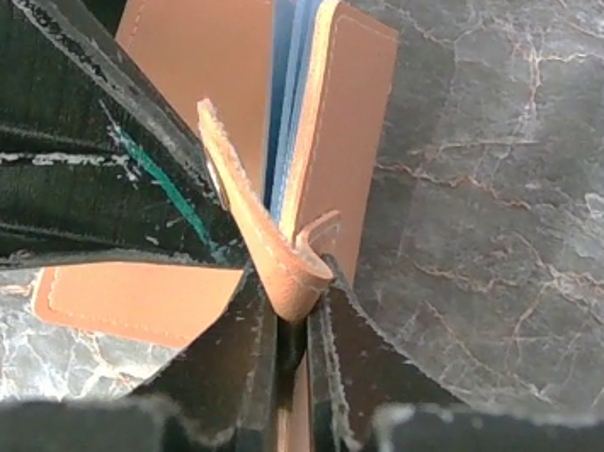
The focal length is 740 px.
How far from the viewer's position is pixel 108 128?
0.428 feet

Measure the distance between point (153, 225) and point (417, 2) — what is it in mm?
124

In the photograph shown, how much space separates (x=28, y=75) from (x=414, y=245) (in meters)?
0.122

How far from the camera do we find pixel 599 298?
7.30 inches

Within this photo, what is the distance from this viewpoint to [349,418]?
7.3 cm

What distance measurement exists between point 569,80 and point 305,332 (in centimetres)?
13.0

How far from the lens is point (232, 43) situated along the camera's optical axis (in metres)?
0.168

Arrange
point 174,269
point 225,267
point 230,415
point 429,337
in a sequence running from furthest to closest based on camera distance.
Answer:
point 429,337
point 174,269
point 225,267
point 230,415

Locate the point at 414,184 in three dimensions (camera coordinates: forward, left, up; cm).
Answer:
(21.4, -3.3, 1.2)

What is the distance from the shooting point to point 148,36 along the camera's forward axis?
0.558 ft

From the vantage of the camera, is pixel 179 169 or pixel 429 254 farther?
pixel 429 254

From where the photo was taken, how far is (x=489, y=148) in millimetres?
206

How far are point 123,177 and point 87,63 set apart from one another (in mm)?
26

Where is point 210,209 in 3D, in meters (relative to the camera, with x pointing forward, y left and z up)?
(0.144, 0.018, 0.003)

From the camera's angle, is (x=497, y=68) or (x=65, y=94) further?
(x=497, y=68)

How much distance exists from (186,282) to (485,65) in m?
0.106

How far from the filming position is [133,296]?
0.182m

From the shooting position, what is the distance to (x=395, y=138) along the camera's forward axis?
22.0cm

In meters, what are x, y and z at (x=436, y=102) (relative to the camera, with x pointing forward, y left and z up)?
(0.215, -0.040, 0.037)

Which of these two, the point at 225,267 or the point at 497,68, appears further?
the point at 497,68

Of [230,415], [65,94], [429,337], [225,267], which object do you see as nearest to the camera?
[230,415]

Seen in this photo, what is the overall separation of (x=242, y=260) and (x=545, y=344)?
0.086m

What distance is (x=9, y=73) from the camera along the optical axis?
122 millimetres
